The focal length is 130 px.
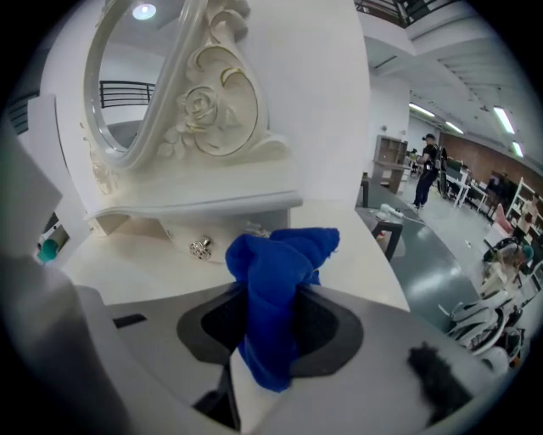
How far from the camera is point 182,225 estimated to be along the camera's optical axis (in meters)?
0.119

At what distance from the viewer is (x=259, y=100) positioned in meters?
0.134

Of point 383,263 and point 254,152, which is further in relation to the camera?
point 254,152

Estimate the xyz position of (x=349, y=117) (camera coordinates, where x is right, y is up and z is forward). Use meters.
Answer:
(0.130, 0.172, 0.164)

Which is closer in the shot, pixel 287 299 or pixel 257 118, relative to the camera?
pixel 287 299

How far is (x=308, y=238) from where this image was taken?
99mm

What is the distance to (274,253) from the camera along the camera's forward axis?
8.9cm

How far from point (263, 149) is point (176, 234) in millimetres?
165

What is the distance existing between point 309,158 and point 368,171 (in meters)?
3.429

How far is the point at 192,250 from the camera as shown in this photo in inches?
4.51

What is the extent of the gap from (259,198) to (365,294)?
0.137 meters

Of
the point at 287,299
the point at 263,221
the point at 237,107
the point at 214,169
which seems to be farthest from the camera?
the point at 214,169

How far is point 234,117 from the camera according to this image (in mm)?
147

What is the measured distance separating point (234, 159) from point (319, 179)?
0.521ft

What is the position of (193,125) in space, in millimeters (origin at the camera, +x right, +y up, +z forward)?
(-122, 143, 150)

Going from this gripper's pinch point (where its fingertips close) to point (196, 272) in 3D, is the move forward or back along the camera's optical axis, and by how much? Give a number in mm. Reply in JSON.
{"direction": "forward", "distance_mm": 35}

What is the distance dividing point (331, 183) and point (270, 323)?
0.244 m

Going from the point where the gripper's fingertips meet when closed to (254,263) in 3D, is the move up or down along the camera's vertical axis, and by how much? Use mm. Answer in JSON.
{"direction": "up", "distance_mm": 20}

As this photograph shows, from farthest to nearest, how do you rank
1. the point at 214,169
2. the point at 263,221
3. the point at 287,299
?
the point at 214,169 > the point at 263,221 > the point at 287,299

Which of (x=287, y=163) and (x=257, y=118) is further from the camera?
(x=287, y=163)

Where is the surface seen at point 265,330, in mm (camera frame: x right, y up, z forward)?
(-5, -81, 76)

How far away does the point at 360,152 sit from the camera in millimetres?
195

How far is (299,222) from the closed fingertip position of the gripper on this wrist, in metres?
0.123

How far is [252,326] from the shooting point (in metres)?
0.080

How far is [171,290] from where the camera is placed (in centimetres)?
11.9

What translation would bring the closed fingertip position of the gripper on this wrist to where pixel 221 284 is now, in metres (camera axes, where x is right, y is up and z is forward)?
(-0.050, -0.019, 0.021)

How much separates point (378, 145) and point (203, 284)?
11.912ft
